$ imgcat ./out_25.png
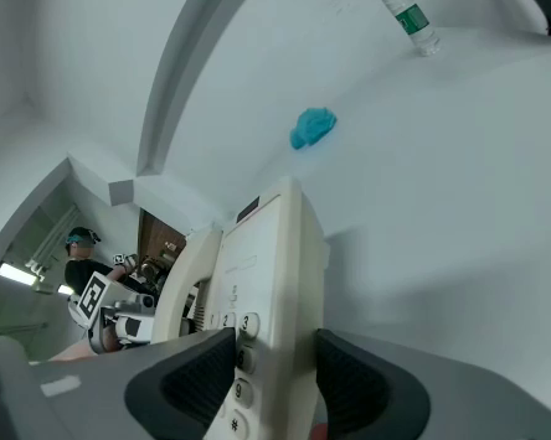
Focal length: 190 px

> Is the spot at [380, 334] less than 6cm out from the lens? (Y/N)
N
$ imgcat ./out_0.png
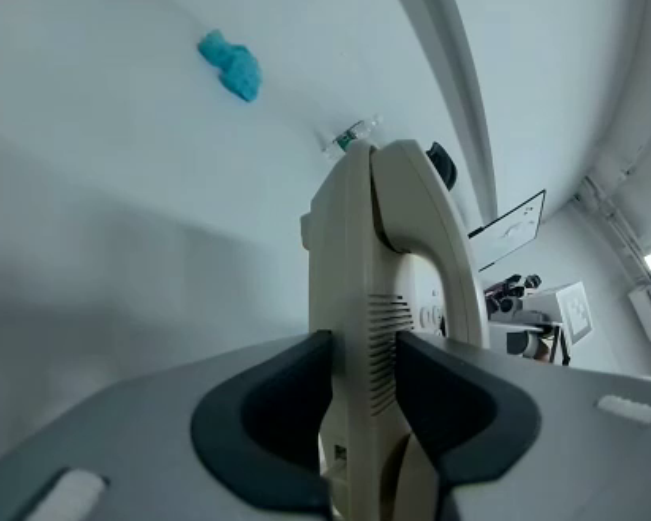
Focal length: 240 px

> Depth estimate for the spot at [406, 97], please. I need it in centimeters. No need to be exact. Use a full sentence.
Along the camera's viewing axis, the spot at [406, 97] is 102cm out.
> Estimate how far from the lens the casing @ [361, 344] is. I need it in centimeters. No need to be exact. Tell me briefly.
The distance from the camera to the casing @ [361, 344] is 11cm.
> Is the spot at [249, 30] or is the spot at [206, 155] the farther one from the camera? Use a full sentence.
Of the spot at [249, 30] and the spot at [206, 155], the one farther from the camera is the spot at [249, 30].
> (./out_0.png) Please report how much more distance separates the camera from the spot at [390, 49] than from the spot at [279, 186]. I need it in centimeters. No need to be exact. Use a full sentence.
Along the optical axis, the spot at [390, 49] is offset behind the spot at [279, 186] by 29cm.
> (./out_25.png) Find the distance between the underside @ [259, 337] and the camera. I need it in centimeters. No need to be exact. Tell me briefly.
Measured from the camera, the underside @ [259, 337] is 8cm away.
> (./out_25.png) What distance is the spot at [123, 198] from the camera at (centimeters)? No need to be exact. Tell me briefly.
The depth of the spot at [123, 198] is 144cm.
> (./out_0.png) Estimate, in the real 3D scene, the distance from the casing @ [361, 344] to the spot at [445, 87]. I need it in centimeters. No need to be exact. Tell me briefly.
The casing @ [361, 344] and the spot at [445, 87] are 145cm apart.
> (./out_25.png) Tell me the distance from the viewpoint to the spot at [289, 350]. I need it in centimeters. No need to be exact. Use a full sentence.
The distance between the lens and the spot at [289, 350] is 8cm.
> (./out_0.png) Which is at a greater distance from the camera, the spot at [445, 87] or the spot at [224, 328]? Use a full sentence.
As for the spot at [445, 87] and the spot at [224, 328], the farther away is the spot at [445, 87].
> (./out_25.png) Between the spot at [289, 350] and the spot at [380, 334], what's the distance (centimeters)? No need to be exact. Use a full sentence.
In the real scene, the spot at [289, 350] and the spot at [380, 334] are separated by 9cm, point to point.
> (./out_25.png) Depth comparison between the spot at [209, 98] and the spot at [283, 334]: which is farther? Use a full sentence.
Between the spot at [209, 98] and the spot at [283, 334], the one lying at greater depth is the spot at [209, 98].
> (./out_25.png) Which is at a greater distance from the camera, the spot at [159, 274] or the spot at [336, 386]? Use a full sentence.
Comparing the spot at [336, 386] and the spot at [159, 274], the more distant object is the spot at [159, 274].
